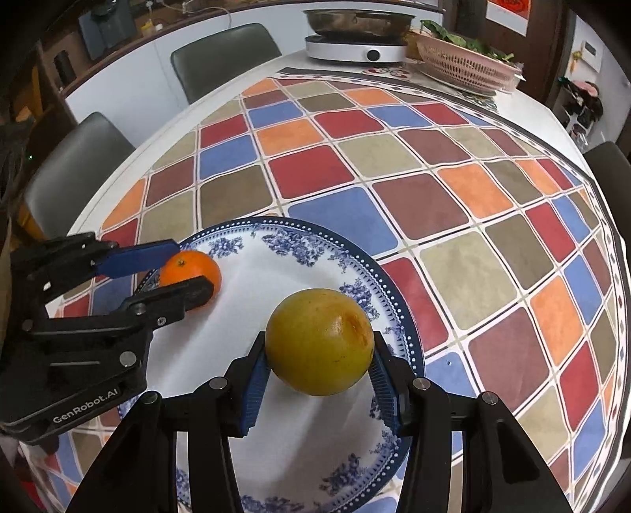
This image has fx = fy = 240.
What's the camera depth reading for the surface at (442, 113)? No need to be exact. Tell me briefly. Looks like 11 in.
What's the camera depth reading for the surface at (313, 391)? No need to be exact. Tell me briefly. Looks like 4 in.
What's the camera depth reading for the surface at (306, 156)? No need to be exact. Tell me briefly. Looks like 9 in.
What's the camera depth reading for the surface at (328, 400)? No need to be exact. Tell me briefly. Looks like 5 in.
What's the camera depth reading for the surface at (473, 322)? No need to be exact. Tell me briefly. Looks like 6 in.
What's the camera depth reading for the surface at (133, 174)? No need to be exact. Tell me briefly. Looks like 10 in.
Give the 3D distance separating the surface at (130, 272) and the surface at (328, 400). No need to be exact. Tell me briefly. roughly 6 in
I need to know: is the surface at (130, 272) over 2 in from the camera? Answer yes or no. Yes
